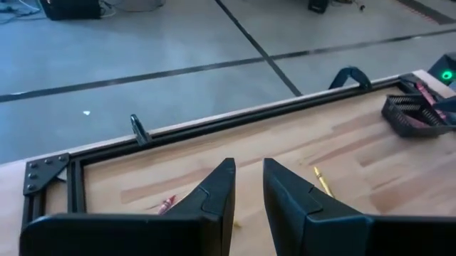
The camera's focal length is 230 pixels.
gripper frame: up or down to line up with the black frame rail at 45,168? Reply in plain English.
In the gripper frame, pointing straight at the black frame rail at 45,168 requires the gripper to move down.
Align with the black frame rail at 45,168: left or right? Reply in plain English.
The black frame rail at 45,168 is positioned to the gripper's left.
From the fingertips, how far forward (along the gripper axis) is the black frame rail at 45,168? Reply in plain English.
To be level with the black frame rail at 45,168, the gripper must still advance 23 cm.
